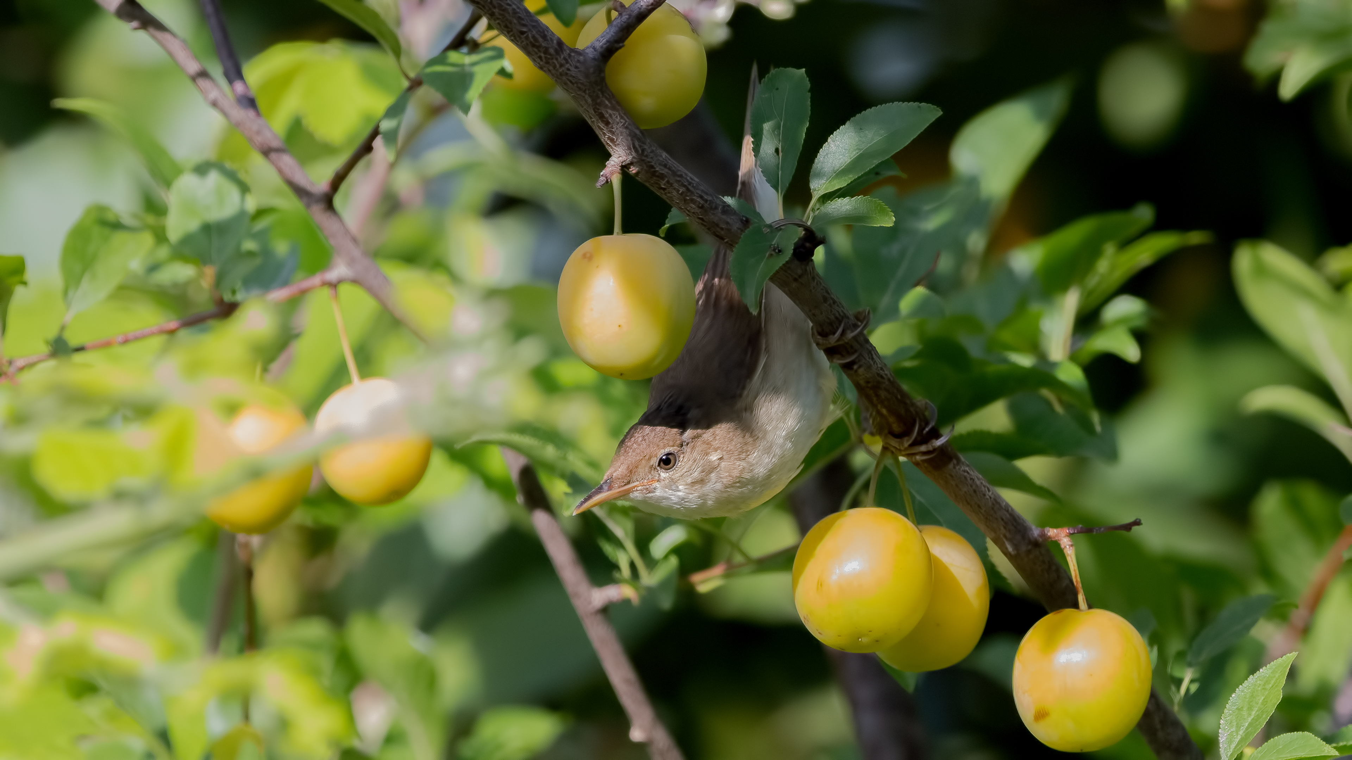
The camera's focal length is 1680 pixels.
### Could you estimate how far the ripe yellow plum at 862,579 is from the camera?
29.0 centimetres

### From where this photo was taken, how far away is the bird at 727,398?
40.6 centimetres

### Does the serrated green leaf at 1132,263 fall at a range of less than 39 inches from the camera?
Yep

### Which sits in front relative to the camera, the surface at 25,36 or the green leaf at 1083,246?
The green leaf at 1083,246

